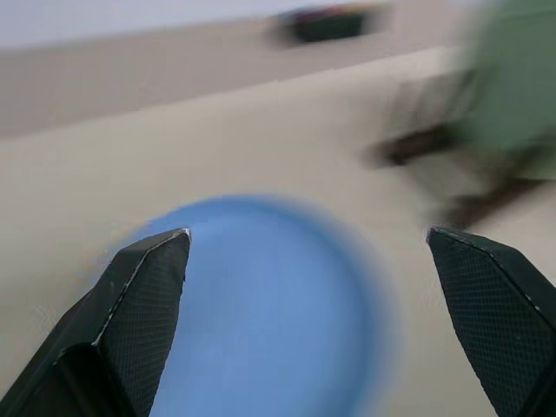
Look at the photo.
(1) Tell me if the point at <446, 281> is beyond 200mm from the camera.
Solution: no
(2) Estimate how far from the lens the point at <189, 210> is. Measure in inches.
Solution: 11.1
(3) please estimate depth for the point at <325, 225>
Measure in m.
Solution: 0.284
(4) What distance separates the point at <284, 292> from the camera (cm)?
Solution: 24.7
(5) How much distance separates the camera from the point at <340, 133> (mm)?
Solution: 393
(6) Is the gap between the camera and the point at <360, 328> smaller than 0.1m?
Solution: no
